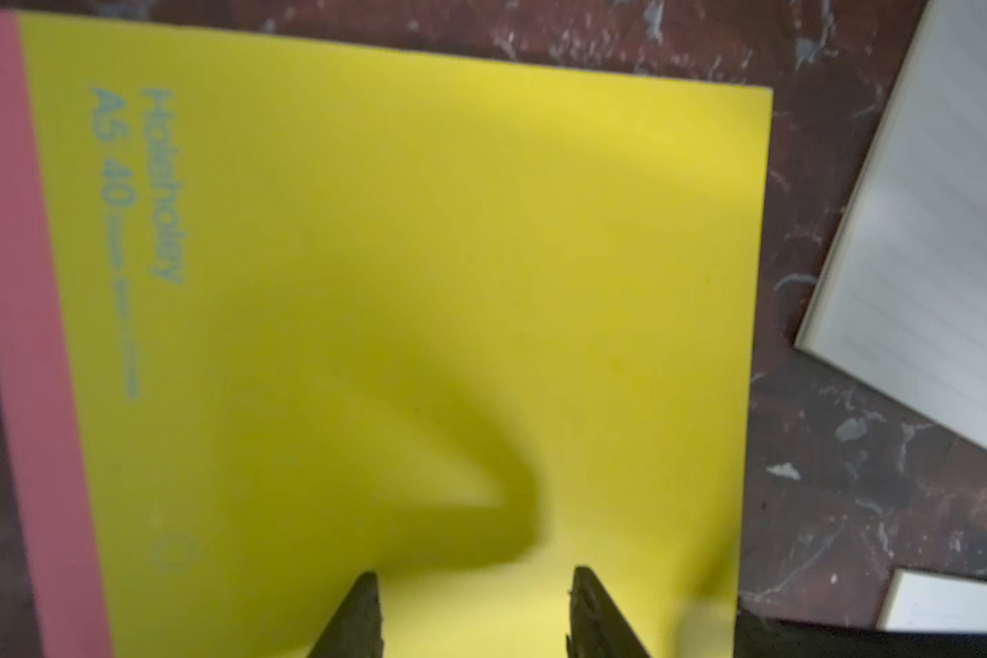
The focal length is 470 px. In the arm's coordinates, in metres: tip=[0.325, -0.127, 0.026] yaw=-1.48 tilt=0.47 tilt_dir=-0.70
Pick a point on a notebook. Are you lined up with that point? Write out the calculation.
Notebook: pixel (367, 289)
Spot straight below the gripper: (460, 558)
Error right in the picture ≈ -0.018 m
Error up in the picture ≈ 0.057 m
Picture right, in the arm's axes = (cos(yaw), sin(yaw)) = (cos(-1.48), sin(-1.48)) = (0.091, -0.996)
Picture up, in the arm's axes = (-sin(yaw), cos(yaw)) = (0.996, 0.091)
Move = error right * picture right + error up * picture up = -0.018 * (0.091, -0.996) + 0.057 * (0.996, 0.091) = (0.055, 0.023) m
Target = tip + move = (0.325, -0.127) + (0.055, 0.023) = (0.380, -0.104) m
Distance to move = sqrt(0.055^2 + 0.023^2) = 0.060 m
Lined up (within 0.02 m)? 0.060 >= 0.02, so no
